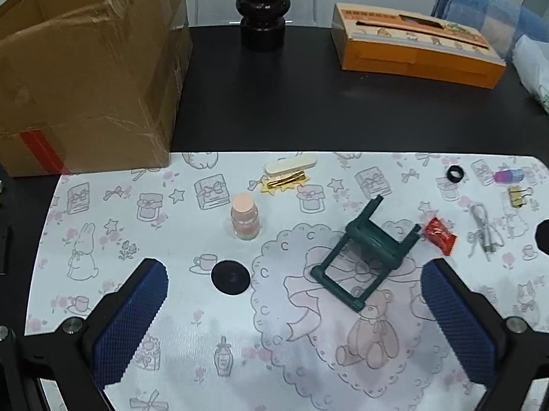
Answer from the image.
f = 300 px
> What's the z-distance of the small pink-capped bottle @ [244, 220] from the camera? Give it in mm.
Depth: 257 millimeters.
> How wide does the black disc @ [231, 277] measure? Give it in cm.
Close to 4 centimeters.
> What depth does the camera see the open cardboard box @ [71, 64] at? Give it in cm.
It's about 18 centimeters away.
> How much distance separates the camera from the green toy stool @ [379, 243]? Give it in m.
About 0.25 meters.
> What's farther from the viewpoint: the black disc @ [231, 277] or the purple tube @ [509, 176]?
The purple tube is the more distant one.
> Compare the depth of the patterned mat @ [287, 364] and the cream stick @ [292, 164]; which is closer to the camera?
The patterned mat is nearer the lens.
